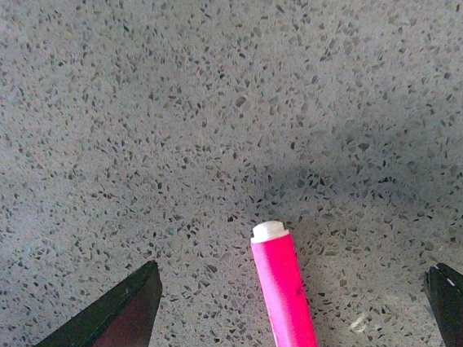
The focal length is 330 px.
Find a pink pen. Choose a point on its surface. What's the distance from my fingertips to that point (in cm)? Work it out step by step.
Where the fingertips would meet: pixel (286, 272), depth ~ 10.0 cm
Pink pen: pixel (272, 243), depth ~ 11.7 cm
Ahead = object depth - fingertip depth = 11.7 - 10.0 = 1.7 cm
Right of the fingertips ~ -0.4 cm
Down from the fingertips ~ -0.6 cm
Distance = sqrt(ahead**2 + right**2 + down**2) = sqrt(1.7**2 + (-0.4)**2 + (-0.6)**2) = 1.8 cm
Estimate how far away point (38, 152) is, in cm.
15.3
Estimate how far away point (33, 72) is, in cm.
15.3
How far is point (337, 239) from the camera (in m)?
0.125
